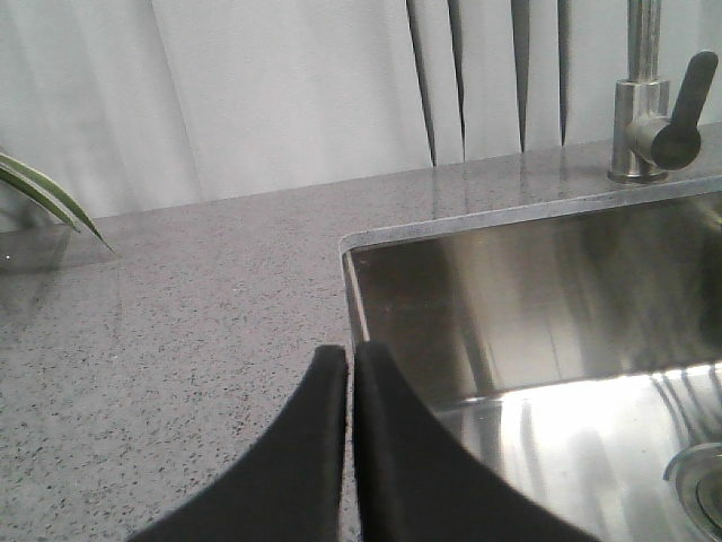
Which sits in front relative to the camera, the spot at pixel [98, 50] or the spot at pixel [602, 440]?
the spot at pixel [602, 440]
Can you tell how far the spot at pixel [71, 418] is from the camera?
311 millimetres
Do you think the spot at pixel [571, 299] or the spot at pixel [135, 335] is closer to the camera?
the spot at pixel [135, 335]
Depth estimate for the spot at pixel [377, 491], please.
67 millimetres
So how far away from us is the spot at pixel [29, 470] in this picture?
278 millimetres
